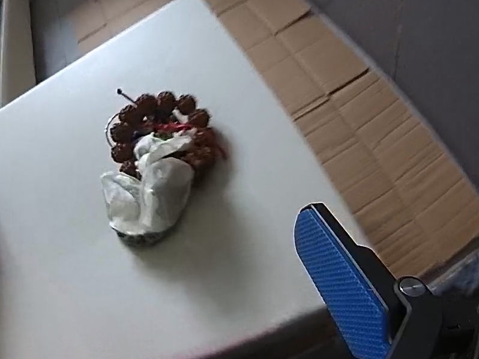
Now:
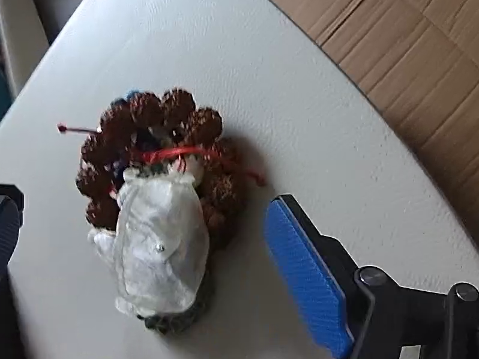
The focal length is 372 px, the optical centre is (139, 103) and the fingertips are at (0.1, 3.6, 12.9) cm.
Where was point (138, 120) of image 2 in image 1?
[161, 105]
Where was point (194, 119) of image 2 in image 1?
[195, 112]
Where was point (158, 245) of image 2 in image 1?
[154, 184]
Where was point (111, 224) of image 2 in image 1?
[128, 160]
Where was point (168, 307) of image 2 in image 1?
[150, 227]
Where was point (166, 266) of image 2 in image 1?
[155, 199]
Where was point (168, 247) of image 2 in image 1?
[161, 187]
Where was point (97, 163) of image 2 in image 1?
[128, 122]
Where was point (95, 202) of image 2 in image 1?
[121, 144]
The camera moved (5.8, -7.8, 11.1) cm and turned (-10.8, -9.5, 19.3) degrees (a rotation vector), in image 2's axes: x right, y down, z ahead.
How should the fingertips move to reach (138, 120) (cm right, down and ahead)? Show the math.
Same point in image 1: (161, 105)
Lens distortion: small
Corrected for the turn = (161, 105) rotated by (10.8, 9.5, -19.3) degrees = (211, 16)
Parallax in y = 16 - 120 = -104 px
Pixels from centre = 16 - 103 = -87 px
Depth = (focal length * move down - pixels from centre * move ahead) / parallax = (372 * (-7.8) - (-87) * 11.1) / (-104) = (-2901.6 - (-965.7)) / (-104) = -1935.9 / (-104) = 18.6 cm
Right of the camera = (x - centre x) * depth / focal length = (138 - 139) * 18.6 / 372 = -0.1 cm
Down from the camera = (y - centre y) * depth / focal length = (120 - 103) * 18.6 / 372 = 0.9 cm
Offset = (right, down, depth) - fingertips = (-0.1, 0.9, 18.6) - (0.1, 3.6, 12.9) = (-0.2, -2.7, 5.7) cm
Would closing now pinch that exact spot? no
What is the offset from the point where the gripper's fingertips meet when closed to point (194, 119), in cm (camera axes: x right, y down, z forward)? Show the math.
Same point in image 1: (195, 112)
Lens distortion: small
Corrected for the turn = (195, 112) rotated by (10.8, 9.5, -19.3) degrees = (249, 10)
Parallax in y = 10 - 119 = -109 px
Pixels from centre = 10 - 103 = -93 px
Depth = (focal length * move down - pixels from centre * move ahead) / parallax = (372 * (-7.8) - (-93) * 11.1) / (-109) = (-2901.6 - (-1032.3)) / (-109) = -1869.3 / (-109) = 17.1 cm
Right of the camera = (x - centre x) * depth / focal length = (194 - 139) * 17.1 / 372 = 2.5 cm
Down from the camera = (y - centre y) * depth / focal length = (119 - 103) * 17.1 / 372 = 0.7 cm
Offset = (right, down, depth) - fingertips = (2.5, 0.7, 17.1) - (0.1, 3.6, 12.9) = (2.4, -2.9, 4.2) cm
Would closing now pinch that exact spot? no
